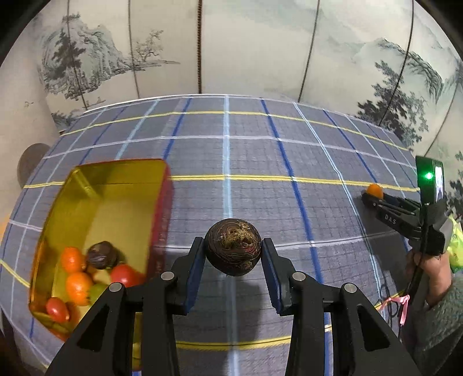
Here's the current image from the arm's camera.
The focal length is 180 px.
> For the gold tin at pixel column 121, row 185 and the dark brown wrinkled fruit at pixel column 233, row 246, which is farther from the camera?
The gold tin
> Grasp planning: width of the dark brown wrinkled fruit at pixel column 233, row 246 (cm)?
3.5 cm
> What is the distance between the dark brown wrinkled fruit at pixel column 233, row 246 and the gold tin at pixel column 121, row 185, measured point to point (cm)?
22.6 cm
